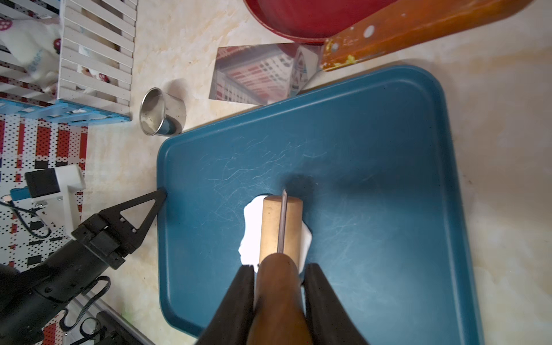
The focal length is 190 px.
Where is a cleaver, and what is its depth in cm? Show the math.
Position in the image: (254, 74)
Opposite edges: (263, 44), (266, 105)
Size in the image = √((266 − 263)² + (105 − 44)²) = 61 px
Actual size ≈ 6.6 cm
Depth = focal length × actual size ÷ size in the image = 190 × 6.6 ÷ 61 = 20.6 cm
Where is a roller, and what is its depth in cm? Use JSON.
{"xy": [270, 226], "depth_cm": 16.0}
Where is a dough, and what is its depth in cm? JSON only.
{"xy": [252, 226], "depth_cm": 20.8}
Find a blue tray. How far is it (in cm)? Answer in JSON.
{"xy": [373, 179], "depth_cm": 16.4}
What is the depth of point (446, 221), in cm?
14.1
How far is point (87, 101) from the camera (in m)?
0.356
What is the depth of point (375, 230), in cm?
16.3
